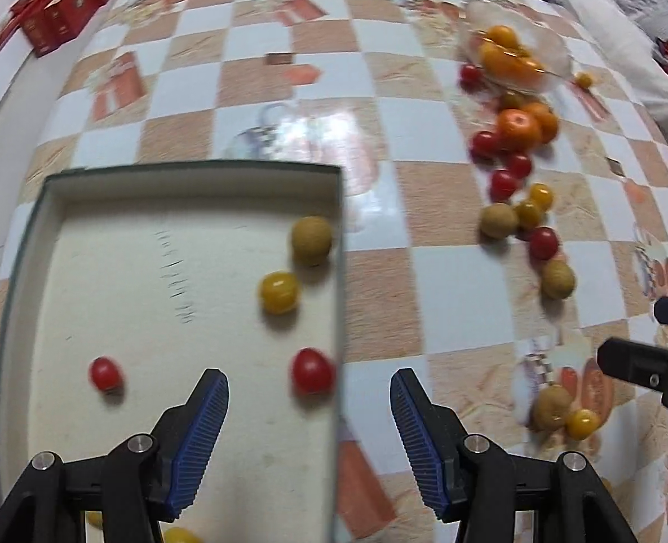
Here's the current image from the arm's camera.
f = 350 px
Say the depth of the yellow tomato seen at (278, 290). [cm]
17.6 centimetres

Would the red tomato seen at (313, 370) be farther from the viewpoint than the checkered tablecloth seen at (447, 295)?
no

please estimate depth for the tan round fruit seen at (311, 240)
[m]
0.185 metres

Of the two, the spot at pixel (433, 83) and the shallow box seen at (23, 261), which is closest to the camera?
the shallow box seen at (23, 261)

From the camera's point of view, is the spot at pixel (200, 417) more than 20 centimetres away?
no

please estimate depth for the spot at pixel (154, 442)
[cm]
7.0 centimetres

